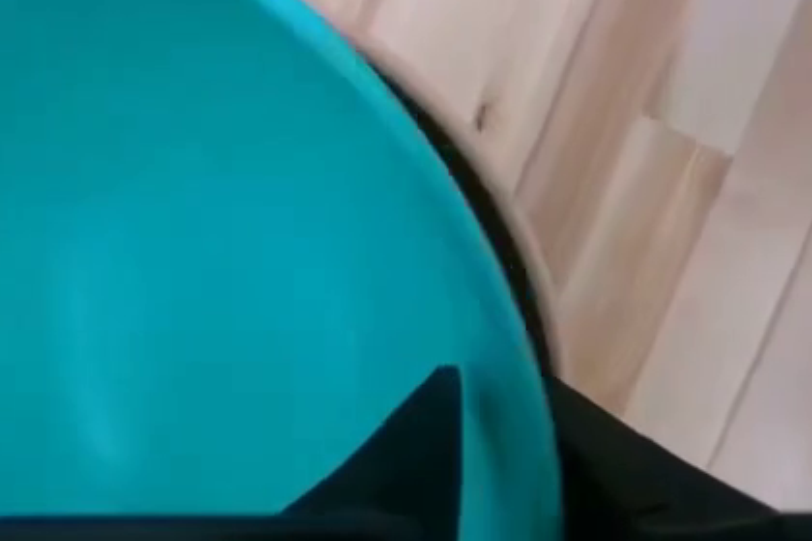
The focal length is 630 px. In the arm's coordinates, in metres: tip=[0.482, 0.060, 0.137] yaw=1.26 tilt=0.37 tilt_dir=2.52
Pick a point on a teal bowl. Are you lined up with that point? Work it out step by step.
Teal bowl: at (91, 219)
Spot straight below the gripper: (410, 333)
Gap right in the picture ~ -0.079 m
Gap up in the picture ~ 0.033 m
Picture right, in the arm's axes = (cos(yaw), sin(yaw)) = (cos(1.26), sin(1.26)) = (0.306, 0.952)
Picture up, in the arm's axes = (-sin(yaw), cos(yaw)) = (-0.952, 0.306)
Move = gap right * picture right + gap up * picture up = -0.079 * (0.306, 0.952) + 0.033 * (-0.952, 0.306) = (-0.056, -0.065) m
New position = tip + move = (0.482, 0.060) + (-0.056, -0.065) = (0.426, -0.005) m
Distance to move = sqrt((-0.056)**2 + (-0.065)**2) = 0.086 m
Lined up (within 0.02 m)? 0.086 >= 0.02, so no
